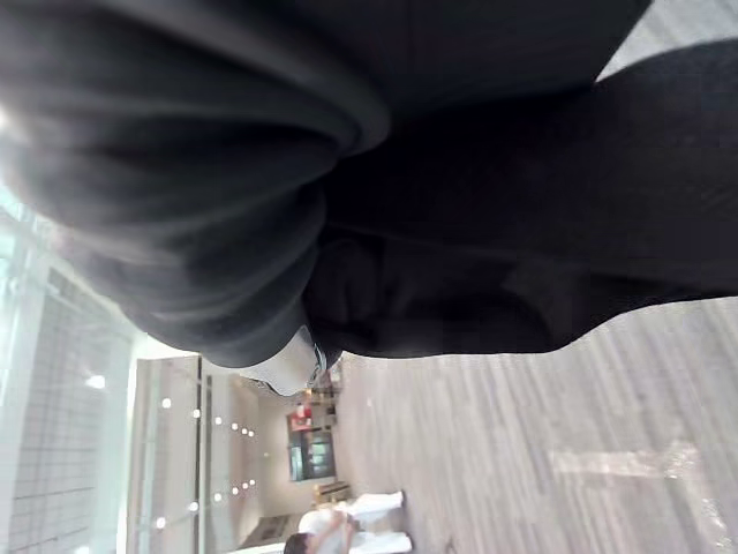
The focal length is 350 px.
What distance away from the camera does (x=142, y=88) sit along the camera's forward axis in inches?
2.40

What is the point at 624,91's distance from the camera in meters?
0.07

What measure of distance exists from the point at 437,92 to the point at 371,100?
0.046 feet

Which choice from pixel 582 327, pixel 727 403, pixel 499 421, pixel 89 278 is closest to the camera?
pixel 89 278

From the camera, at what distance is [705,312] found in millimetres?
608

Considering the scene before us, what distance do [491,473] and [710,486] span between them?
755 millimetres

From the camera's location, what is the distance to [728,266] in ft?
0.29

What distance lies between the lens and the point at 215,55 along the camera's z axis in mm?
65

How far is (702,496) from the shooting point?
2.074 ft

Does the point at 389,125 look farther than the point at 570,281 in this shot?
No

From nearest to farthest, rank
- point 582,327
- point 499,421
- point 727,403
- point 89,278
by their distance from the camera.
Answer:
point 89,278
point 582,327
point 727,403
point 499,421

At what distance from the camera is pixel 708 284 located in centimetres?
9.7

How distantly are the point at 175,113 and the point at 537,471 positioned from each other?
4.225 feet

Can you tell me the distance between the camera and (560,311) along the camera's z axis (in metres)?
0.10

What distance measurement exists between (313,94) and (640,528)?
1.10 m

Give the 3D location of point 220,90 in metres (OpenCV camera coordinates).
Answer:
(-0.027, -0.038, 0.066)

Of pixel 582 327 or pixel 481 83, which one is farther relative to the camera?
pixel 582 327

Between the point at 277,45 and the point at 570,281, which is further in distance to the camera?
the point at 570,281

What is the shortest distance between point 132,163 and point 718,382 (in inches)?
34.44

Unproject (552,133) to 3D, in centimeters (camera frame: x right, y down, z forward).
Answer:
(3.7, -3.0, 6.7)

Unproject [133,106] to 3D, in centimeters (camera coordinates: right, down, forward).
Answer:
(-4.2, -3.4, 6.3)

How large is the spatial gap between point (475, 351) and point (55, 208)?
124mm

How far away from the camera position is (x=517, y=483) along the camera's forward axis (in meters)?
1.15
